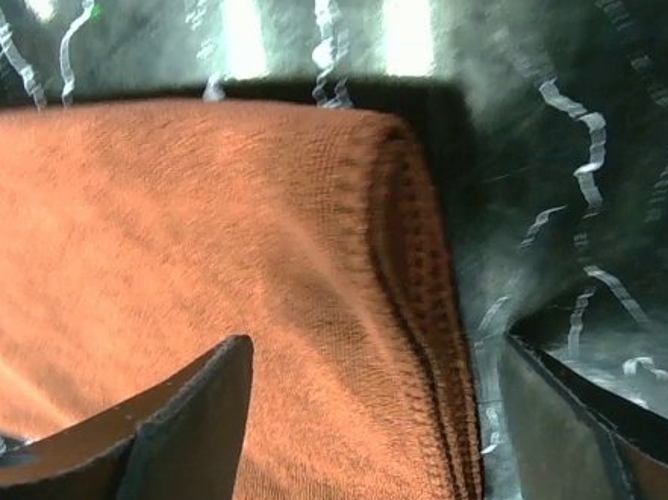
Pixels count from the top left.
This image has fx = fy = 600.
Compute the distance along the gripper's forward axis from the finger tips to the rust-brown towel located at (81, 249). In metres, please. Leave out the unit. 0.04
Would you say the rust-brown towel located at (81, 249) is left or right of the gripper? left
